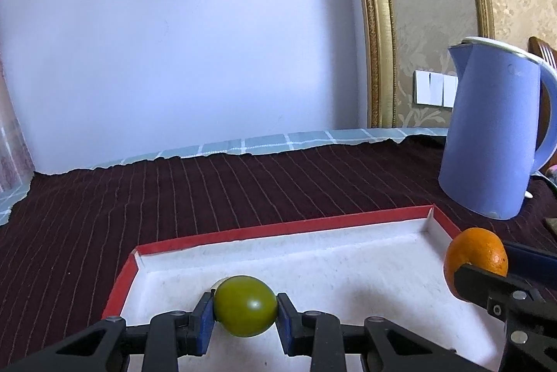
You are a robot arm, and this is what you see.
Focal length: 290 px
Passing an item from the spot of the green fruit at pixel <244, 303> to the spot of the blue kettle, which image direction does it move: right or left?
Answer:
right
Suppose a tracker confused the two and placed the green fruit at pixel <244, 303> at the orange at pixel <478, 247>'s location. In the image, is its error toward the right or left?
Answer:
right
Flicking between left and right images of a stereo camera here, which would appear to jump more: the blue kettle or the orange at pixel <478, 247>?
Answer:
the orange
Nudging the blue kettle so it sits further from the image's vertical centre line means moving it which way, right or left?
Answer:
right
